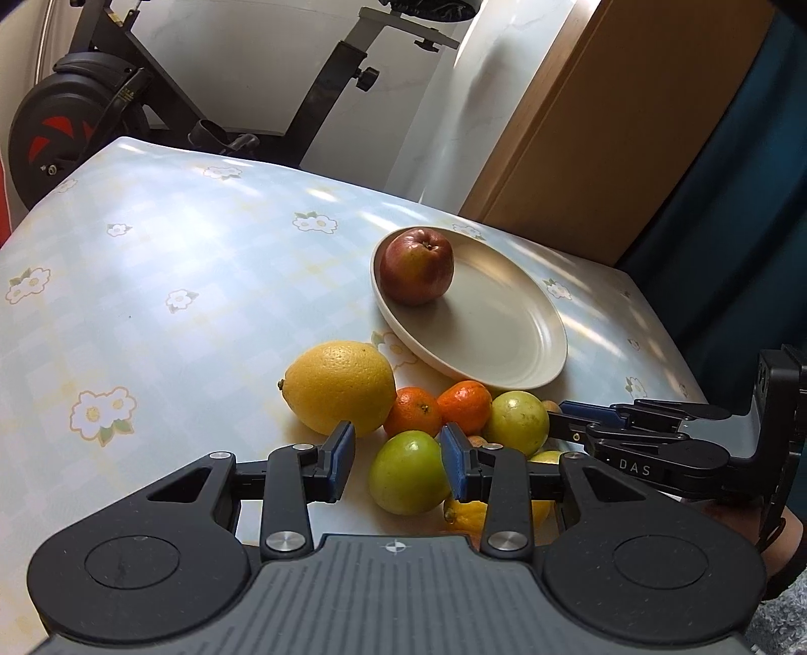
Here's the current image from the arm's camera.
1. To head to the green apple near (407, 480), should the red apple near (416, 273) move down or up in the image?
Down
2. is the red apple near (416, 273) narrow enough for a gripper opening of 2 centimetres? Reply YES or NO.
NO
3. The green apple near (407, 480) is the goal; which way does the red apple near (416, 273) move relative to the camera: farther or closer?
Closer
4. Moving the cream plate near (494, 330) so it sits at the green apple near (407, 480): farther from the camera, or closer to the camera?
Closer
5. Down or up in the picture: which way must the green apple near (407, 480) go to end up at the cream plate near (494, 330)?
Up
